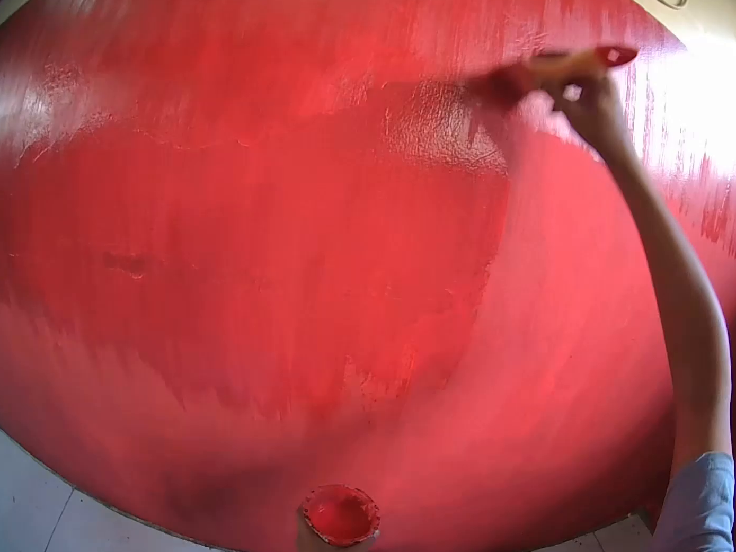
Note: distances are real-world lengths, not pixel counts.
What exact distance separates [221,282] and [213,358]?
113mm

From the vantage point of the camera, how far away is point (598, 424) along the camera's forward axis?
48.9cm

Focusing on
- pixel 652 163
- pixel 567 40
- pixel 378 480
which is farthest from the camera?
pixel 378 480

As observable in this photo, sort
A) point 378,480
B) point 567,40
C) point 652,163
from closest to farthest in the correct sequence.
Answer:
1. point 567,40
2. point 652,163
3. point 378,480

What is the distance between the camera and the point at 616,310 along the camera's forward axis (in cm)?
39.7

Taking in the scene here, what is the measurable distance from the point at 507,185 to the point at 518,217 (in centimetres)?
4.1

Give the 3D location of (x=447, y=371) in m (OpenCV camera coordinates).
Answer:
(0.105, 0.128, 0.416)

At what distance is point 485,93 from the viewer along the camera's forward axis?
30.4cm

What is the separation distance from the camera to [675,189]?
334 mm

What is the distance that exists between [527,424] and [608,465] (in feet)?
1.286

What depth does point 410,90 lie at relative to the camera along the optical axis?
309 millimetres

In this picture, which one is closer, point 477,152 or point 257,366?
point 477,152

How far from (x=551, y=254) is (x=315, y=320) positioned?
1.007ft

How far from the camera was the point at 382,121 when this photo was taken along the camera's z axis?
319 mm

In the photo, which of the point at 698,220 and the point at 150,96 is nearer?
the point at 150,96

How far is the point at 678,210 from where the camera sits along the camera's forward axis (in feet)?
1.132

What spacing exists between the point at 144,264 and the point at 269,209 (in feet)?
0.627

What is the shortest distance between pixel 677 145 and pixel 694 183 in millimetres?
85

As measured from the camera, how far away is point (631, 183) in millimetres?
211

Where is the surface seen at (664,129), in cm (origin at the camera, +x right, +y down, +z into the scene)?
(44.1, -23.8, 30.4)

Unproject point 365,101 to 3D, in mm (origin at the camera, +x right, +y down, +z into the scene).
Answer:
(-6, -185, 313)

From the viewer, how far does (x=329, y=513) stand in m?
0.363

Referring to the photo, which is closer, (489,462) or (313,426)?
(313,426)
